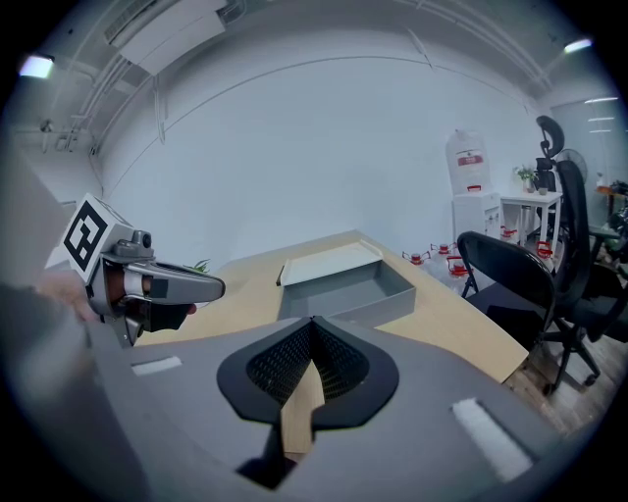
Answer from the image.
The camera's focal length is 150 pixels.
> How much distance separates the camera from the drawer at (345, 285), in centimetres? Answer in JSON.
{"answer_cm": 35.4}
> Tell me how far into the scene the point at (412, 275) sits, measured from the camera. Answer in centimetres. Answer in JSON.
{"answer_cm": 33.2}
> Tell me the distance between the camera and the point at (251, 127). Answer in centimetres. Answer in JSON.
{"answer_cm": 83.6}
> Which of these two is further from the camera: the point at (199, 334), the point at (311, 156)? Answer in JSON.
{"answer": "point at (311, 156)"}
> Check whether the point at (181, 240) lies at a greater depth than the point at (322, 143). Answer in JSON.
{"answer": true}
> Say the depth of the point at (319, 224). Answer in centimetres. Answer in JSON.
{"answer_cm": 100.1}
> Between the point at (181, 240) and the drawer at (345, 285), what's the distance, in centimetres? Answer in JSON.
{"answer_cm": 146.7}
